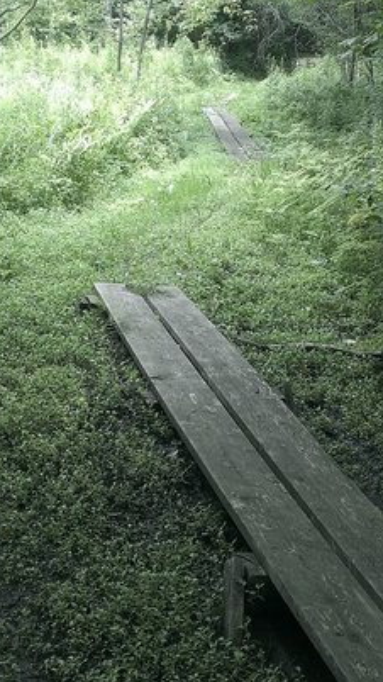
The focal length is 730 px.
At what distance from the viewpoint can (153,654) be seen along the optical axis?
302 cm

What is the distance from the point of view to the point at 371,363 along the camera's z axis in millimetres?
5665

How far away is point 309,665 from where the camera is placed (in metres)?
3.08

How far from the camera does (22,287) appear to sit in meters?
6.68

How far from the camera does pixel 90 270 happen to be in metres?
7.30

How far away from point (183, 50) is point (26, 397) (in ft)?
69.7

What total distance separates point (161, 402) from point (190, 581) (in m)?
1.56

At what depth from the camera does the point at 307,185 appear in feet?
31.8

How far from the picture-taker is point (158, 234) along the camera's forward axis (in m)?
8.55

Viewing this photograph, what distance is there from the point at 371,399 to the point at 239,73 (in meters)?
22.4

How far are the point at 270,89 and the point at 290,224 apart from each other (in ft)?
41.2

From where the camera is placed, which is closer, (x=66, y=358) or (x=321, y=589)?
(x=321, y=589)

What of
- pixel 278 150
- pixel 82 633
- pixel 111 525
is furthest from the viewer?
pixel 278 150

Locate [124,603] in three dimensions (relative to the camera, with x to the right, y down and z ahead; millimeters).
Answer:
(-290, 1118, 3243)

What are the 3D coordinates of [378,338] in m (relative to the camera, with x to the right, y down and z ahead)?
(1.52, -0.03, 6.05)

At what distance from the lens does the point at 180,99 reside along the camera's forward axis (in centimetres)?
1903

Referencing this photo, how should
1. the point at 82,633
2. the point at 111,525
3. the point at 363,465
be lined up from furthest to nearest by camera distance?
the point at 363,465 > the point at 111,525 > the point at 82,633

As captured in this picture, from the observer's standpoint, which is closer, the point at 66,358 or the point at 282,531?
the point at 282,531

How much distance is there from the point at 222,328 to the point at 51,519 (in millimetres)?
2852

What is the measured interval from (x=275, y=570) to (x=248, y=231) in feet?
19.1

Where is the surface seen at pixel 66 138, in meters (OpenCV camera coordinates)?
(-1.90, -3.09, 10.90)

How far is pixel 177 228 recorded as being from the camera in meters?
8.83
